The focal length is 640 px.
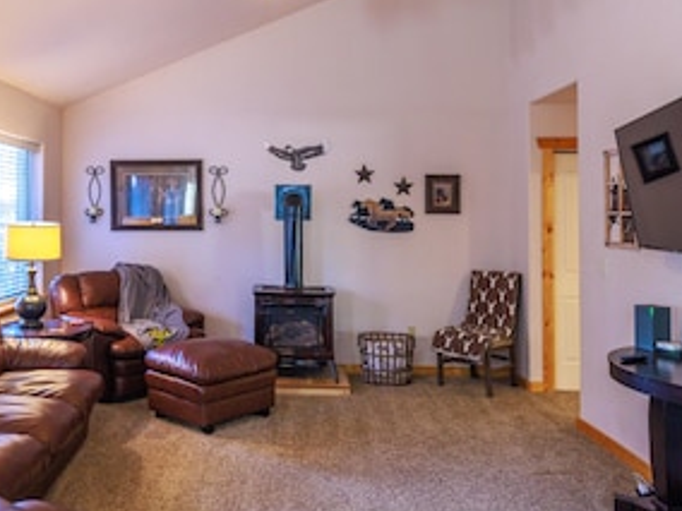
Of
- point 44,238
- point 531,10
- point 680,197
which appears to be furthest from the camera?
point 531,10

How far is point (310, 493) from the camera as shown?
3402mm

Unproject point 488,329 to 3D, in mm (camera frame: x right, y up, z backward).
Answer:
(1223, -683, -6159)

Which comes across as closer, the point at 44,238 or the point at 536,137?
the point at 44,238

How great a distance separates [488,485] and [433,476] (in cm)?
29

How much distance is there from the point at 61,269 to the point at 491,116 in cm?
443

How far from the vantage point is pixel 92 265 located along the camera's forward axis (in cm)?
625

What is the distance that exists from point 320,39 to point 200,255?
2.41m

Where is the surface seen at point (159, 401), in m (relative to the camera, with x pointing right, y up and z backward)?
(-1.30, -1.05, -4.36)

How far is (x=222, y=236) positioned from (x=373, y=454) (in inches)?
121

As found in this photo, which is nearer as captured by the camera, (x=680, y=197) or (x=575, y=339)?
(x=680, y=197)

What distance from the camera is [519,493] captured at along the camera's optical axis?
367cm

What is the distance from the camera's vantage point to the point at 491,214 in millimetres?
6644

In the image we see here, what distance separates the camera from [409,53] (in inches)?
261

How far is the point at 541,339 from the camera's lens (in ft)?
19.8

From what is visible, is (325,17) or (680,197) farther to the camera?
(325,17)

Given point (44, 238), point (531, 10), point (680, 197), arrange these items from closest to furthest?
point (680, 197) < point (44, 238) < point (531, 10)

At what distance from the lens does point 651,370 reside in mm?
3216

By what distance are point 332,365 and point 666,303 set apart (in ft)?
9.58

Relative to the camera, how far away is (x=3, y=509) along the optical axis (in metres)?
0.96

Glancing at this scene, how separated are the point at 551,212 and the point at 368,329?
189cm

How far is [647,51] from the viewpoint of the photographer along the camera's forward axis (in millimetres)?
4103

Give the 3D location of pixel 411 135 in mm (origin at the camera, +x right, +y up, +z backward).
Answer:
(594, 1137, -6645)
